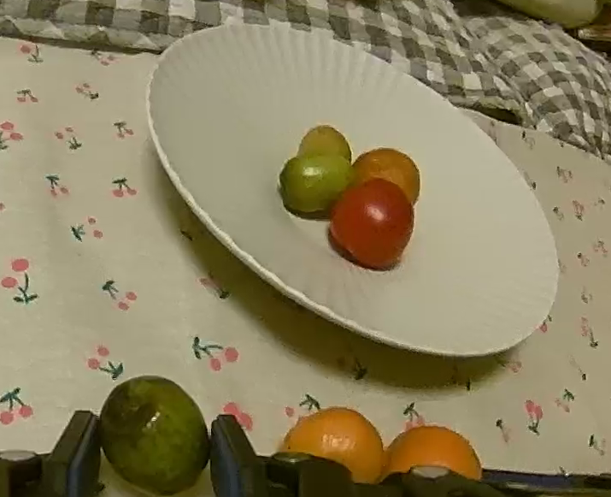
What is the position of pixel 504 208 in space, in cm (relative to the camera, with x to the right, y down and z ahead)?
(11.0, -2.2, 33.9)

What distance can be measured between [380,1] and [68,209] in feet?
0.978

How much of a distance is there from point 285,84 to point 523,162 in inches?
7.93

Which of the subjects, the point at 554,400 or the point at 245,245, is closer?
the point at 245,245

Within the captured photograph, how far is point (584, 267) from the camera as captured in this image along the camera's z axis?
407 millimetres

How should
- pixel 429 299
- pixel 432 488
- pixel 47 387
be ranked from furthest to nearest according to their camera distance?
1. pixel 429 299
2. pixel 47 387
3. pixel 432 488

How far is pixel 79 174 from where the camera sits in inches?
10.32

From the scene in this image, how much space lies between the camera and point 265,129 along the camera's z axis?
32.2cm

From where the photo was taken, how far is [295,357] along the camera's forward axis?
0.247 metres

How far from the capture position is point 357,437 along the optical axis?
0.198 metres

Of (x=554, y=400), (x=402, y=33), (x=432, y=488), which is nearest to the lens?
(x=432, y=488)

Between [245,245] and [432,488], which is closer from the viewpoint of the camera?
[432,488]

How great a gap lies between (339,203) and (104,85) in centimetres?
13.6

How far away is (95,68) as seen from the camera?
1.035 ft

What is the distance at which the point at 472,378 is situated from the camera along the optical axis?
0.283 metres

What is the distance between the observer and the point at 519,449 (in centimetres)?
26.7

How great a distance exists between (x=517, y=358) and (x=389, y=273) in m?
0.084

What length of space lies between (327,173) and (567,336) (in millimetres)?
173

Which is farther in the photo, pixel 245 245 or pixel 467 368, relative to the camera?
pixel 467 368

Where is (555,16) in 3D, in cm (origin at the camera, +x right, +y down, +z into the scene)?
(27.7, -24.1, 61.1)

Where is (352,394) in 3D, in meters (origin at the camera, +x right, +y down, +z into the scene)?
(0.020, 0.057, 0.247)

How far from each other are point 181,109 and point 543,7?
487 millimetres

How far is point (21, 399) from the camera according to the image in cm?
18.4
